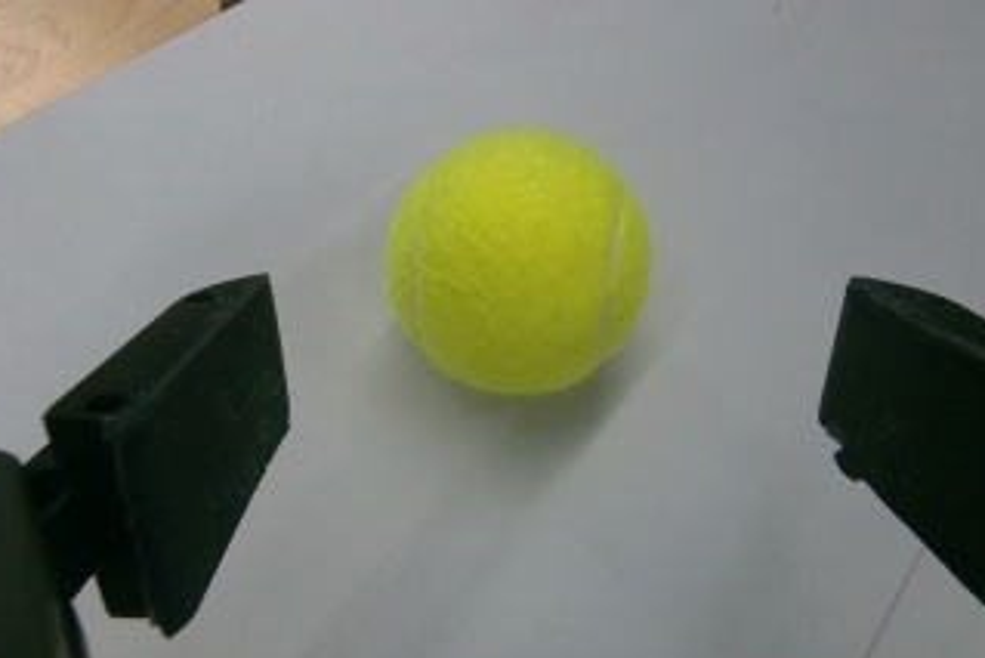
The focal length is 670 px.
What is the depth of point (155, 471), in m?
0.07
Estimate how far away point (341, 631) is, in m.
0.16
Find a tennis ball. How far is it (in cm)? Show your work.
Pixel: (520, 233)
Opposite edges: (518, 131), (518, 393)
Apparent size = 393 - 131 = 262 px
Actual size ~ 6.1 cm
Depth = focal length * actual size / apparent size = 670 * 6.1 / 262 = 15.6 cm
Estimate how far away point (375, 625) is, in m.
0.16
